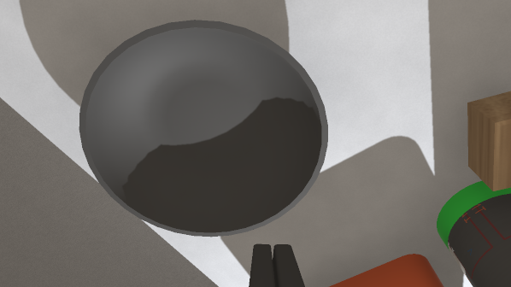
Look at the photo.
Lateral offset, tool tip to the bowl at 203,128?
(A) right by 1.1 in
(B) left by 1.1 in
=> B
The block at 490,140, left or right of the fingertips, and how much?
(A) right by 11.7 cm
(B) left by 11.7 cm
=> A
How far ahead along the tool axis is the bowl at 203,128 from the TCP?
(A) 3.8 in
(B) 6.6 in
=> A
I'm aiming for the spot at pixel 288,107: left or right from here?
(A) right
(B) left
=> A
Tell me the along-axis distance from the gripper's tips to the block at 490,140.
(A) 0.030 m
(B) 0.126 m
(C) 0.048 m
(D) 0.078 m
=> D
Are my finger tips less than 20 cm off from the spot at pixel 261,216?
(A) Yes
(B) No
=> A
